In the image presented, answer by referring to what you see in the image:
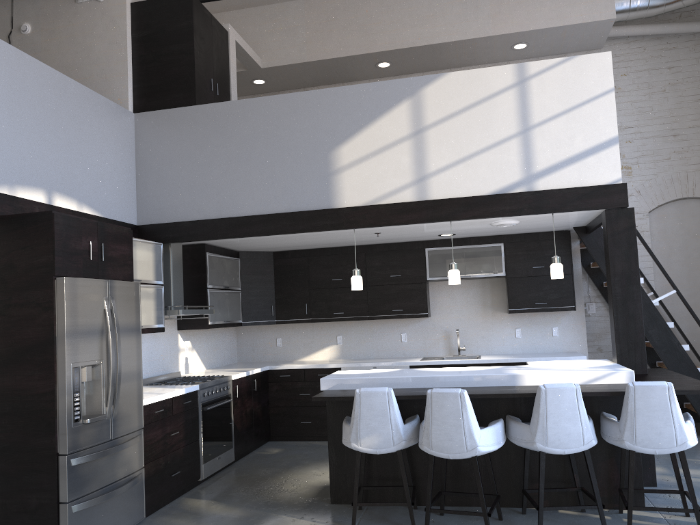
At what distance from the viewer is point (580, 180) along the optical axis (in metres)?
4.96

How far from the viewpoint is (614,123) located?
16.2 ft

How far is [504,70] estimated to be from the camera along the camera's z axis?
5148 millimetres

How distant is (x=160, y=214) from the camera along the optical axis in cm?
577

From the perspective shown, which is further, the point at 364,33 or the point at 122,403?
the point at 364,33

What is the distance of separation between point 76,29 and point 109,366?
149 inches

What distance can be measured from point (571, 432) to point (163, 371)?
4029 mm

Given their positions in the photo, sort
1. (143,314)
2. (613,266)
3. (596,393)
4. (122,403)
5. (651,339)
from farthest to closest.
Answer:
1. (651,339)
2. (143,314)
3. (613,266)
4. (122,403)
5. (596,393)

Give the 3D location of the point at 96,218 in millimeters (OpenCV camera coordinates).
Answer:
(-2160, -456, 5169)

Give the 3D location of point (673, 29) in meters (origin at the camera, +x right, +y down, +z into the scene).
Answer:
(3.84, -2.88, 7.20)

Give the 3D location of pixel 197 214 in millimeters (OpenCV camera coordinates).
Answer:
(-1433, -533, 5685)

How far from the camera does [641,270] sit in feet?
24.1

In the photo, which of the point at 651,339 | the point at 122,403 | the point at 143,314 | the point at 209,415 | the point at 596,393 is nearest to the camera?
the point at 596,393

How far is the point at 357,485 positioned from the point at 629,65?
6.26 meters

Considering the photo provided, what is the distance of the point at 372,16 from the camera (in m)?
7.40

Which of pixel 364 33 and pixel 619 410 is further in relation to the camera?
pixel 364 33

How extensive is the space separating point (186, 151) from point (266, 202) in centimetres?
96

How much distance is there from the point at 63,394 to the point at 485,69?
410 cm

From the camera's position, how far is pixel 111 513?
4057mm

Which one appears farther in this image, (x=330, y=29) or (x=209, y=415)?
(x=330, y=29)

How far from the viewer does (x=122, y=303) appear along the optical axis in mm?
4320

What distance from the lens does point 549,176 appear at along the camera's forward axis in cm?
502

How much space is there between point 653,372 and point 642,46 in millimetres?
4611
